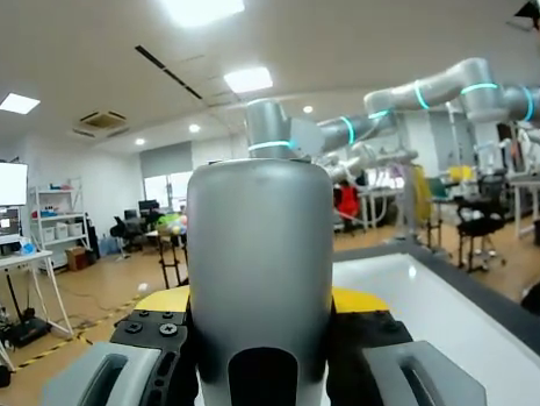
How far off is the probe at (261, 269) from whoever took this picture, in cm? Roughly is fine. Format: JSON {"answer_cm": 7}
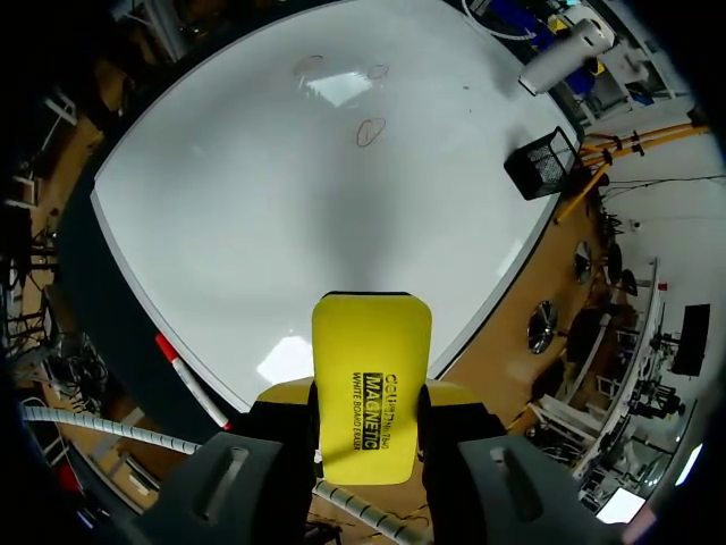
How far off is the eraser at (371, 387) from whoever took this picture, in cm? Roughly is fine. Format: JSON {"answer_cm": 8}
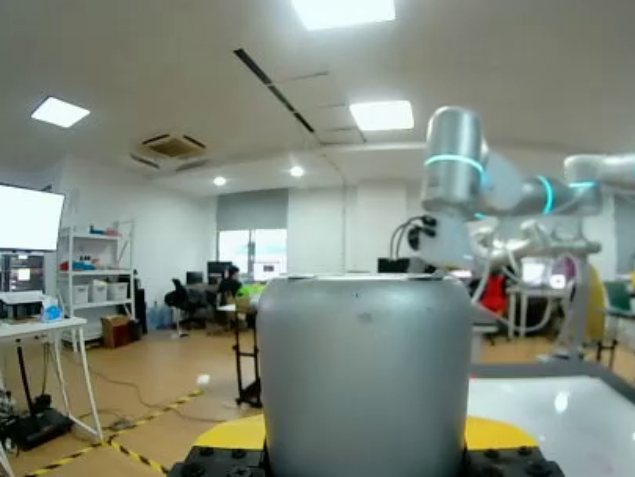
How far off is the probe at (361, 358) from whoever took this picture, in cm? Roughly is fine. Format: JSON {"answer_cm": 6}
